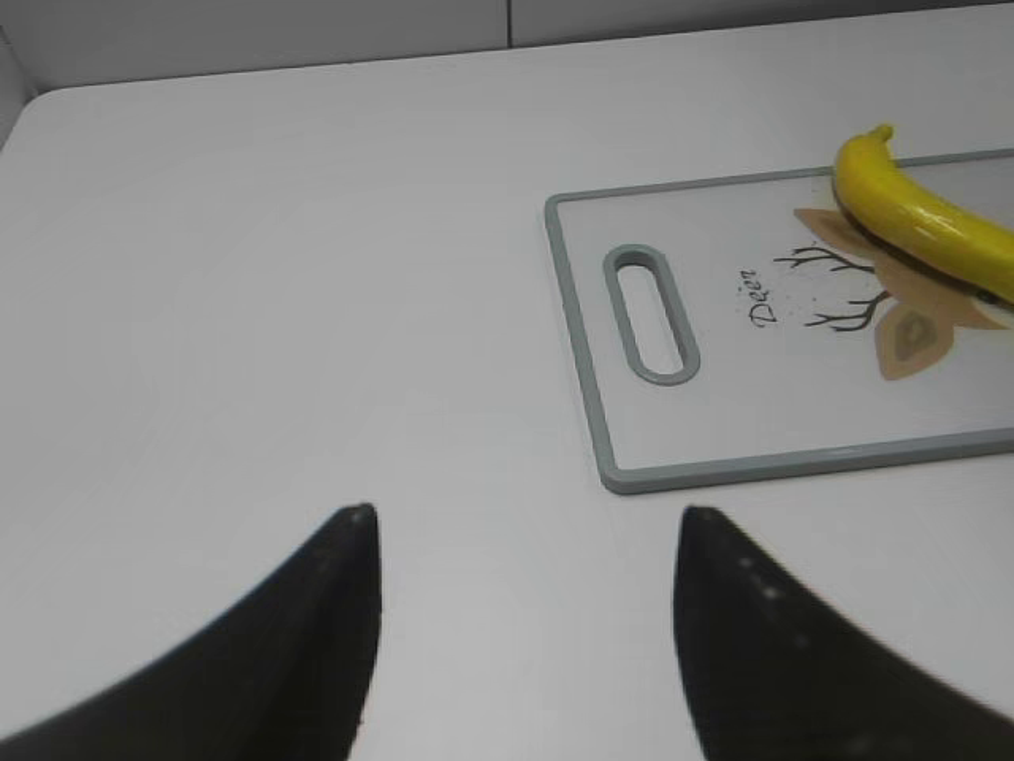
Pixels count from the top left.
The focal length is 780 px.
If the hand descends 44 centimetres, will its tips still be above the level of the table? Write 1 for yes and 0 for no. 0
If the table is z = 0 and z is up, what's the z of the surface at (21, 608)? Relative to the table, the height of the surface at (21, 608) is 0.0 centimetres.
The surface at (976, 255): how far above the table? Relative to the table, the height of the surface at (976, 255) is 3.4 centimetres.
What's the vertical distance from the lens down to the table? The camera is 34.0 centimetres above the table.
